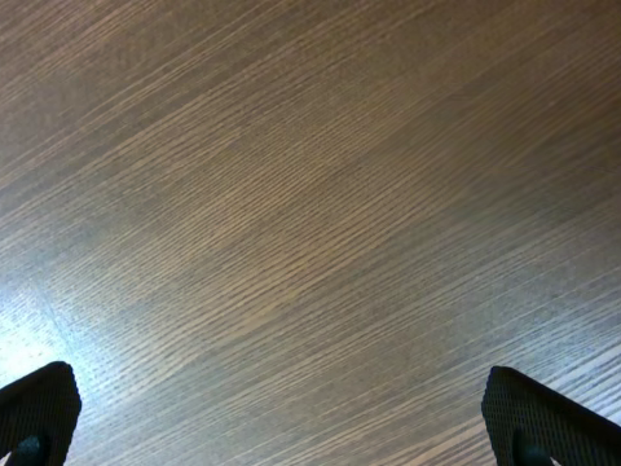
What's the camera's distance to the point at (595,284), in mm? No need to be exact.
255 millimetres
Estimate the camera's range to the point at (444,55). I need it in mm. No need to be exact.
252 millimetres
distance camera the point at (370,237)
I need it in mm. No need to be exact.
255 millimetres
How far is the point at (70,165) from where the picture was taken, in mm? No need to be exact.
257 millimetres
